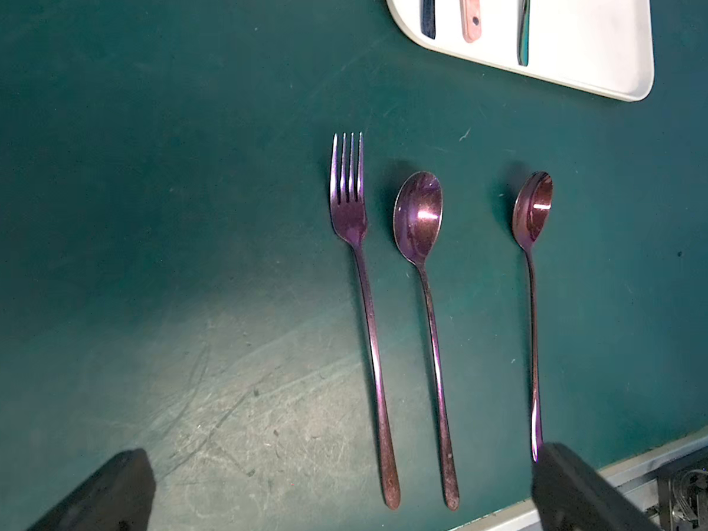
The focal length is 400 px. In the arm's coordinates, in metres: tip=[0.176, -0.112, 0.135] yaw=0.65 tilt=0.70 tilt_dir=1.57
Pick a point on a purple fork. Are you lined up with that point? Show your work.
Purple fork: pixel (348, 209)
Spot straight below the gripper: (234, 334)
Offset right in the picture ≈ 0.064 m
Offset up in the picture ≈ 0.063 m
Picture right, in the arm's axes = (cos(yaw), sin(yaw)) = (cos(0.65), sin(0.65)) = (0.796, 0.605)
Picture up, in the arm's axes = (-sin(yaw), cos(yaw)) = (-0.605, 0.796)
Move = offset right * picture right + offset up * picture up = 0.064 * (0.796, 0.605) + 0.063 * (-0.605, 0.796) = (0.013, 0.089) m
Target = tip + move = (0.176, -0.112) + (0.013, 0.089) = (0.189, -0.023) m
Distance to move = sqrt(0.013^2 + 0.089^2) = 0.090 m
Lined up (within 0.02 m)? 0.090 >= 0.02, so no
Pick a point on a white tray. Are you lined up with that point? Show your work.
White tray: pixel (592, 39)
Spot straight below the gripper: (234, 334)
Offset right in the picture ≈ 0.307 m
Offset up in the picture ≈ 0.211 m
Picture right, in the arm's axes = (cos(yaw), sin(yaw)) = (cos(0.65), sin(0.65)) = (0.796, 0.605)
Picture up, in the arm's axes = (-sin(yaw), cos(yaw)) = (-0.605, 0.796)
Move = offset right * picture right + offset up * picture up = 0.307 * (0.796, 0.605) + 0.211 * (-0.605, 0.796) = (0.117, 0.354) m
Target = tip + move = (0.176, -0.112) + (0.117, 0.354) = (0.293, 0.242) m
Distance to move = sqrt(0.117^2 + 0.354^2) = 0.373 m
Lined up (within 0.02 m)? 0.373 >= 0.02, so no
